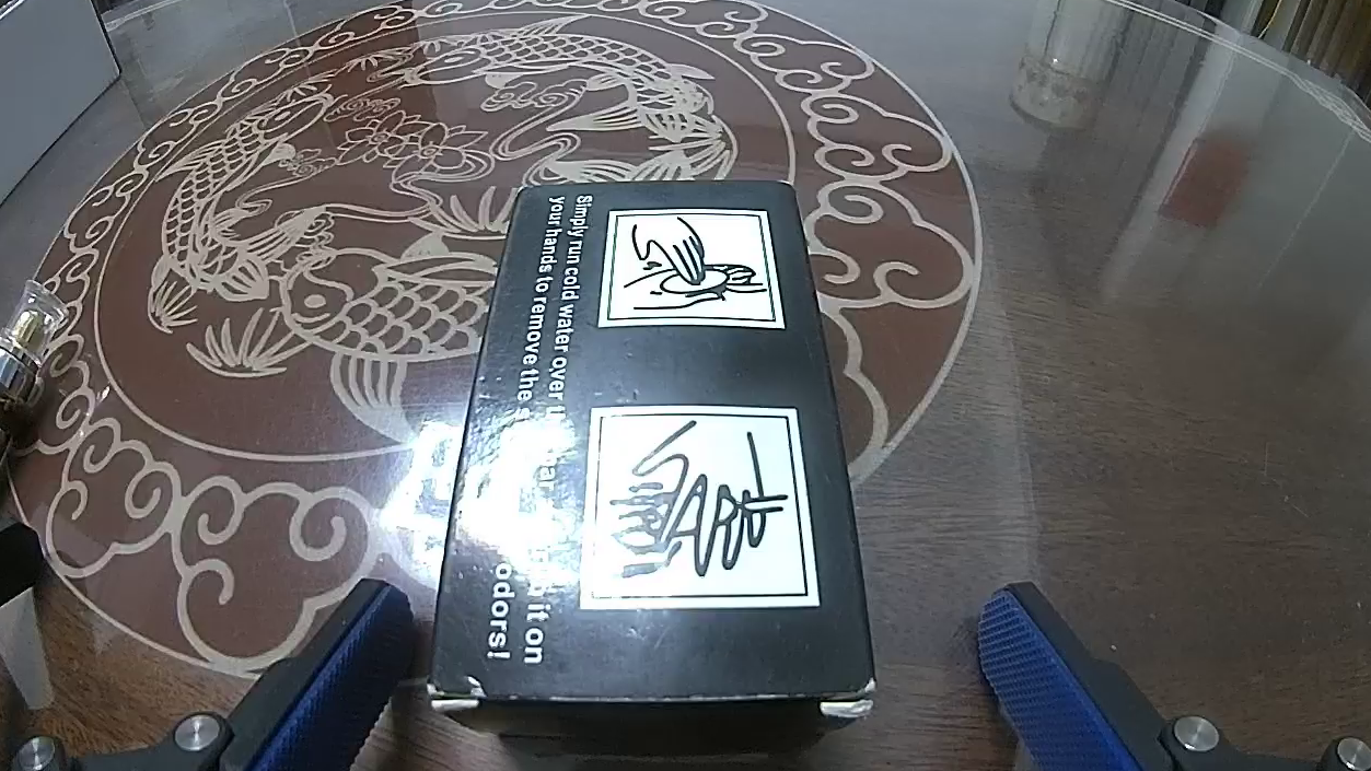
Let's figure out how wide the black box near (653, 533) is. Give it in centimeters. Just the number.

5.6

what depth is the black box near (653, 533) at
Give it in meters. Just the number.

0.089

